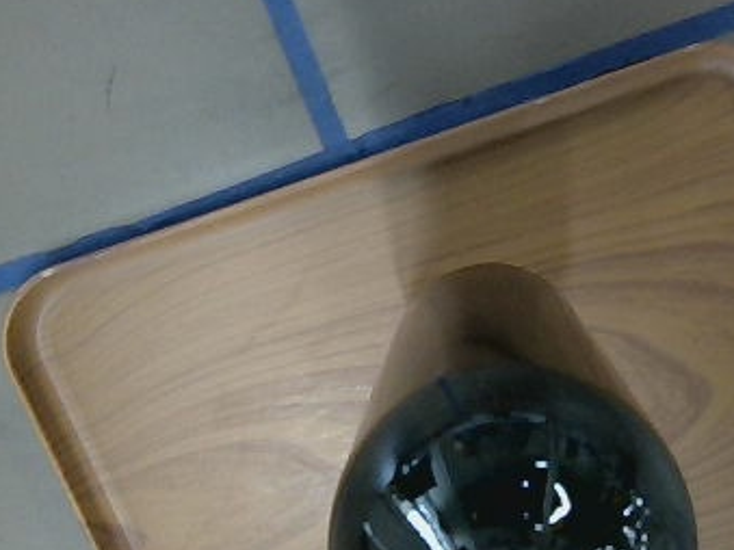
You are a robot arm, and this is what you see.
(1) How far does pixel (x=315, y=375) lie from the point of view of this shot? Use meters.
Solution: About 0.377 meters.
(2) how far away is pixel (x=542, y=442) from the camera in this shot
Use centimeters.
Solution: About 18.8 centimeters.
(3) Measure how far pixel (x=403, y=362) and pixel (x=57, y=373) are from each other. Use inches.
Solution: About 7.1 inches.
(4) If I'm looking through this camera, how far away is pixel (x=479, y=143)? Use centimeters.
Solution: About 35.3 centimeters.
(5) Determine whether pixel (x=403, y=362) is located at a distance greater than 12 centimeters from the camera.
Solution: Yes.
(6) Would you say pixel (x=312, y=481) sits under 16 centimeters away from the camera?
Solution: No.
